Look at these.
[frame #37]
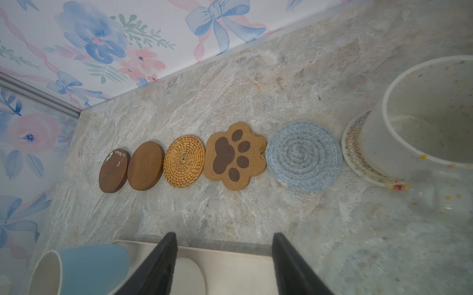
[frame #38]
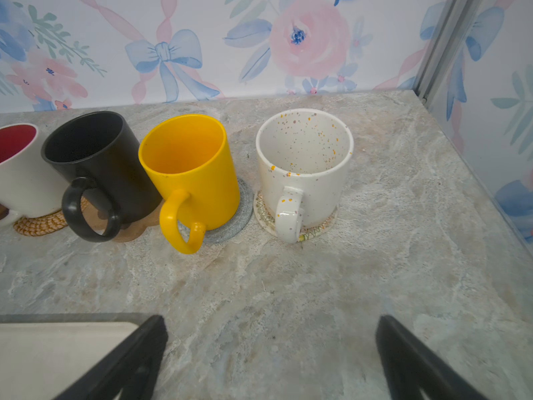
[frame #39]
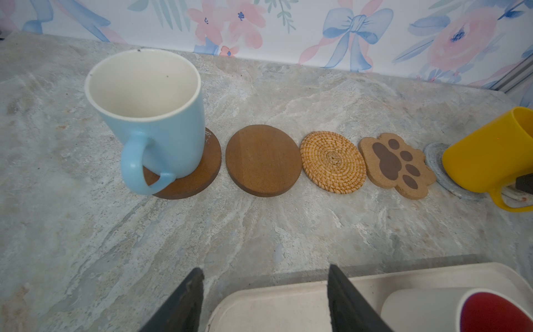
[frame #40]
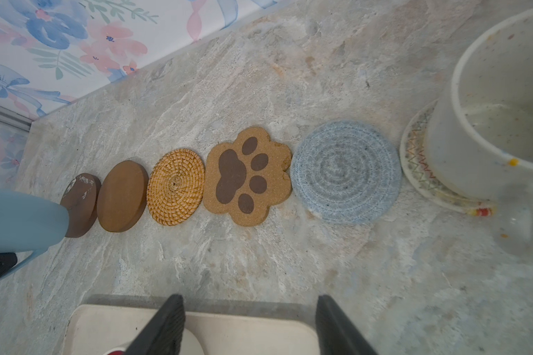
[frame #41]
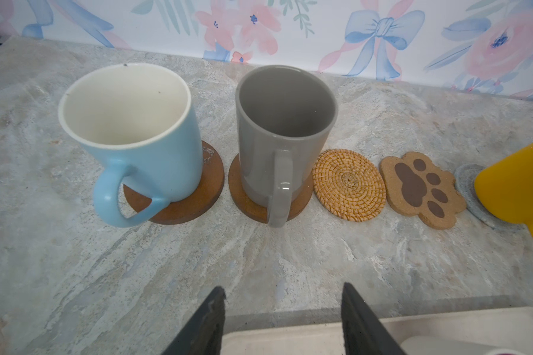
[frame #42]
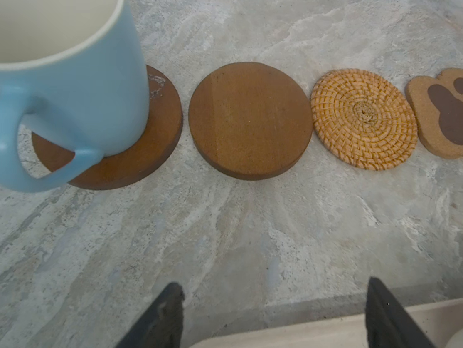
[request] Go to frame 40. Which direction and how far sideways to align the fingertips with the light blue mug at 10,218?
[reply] Left: 32.1 centimeters.
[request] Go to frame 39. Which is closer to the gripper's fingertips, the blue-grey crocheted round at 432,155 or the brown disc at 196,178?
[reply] The brown disc.
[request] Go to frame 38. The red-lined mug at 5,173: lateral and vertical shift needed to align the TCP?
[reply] Left: 28.3 centimeters, up: 0.3 centimeters.
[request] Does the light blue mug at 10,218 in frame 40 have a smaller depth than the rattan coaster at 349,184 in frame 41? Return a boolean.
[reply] False
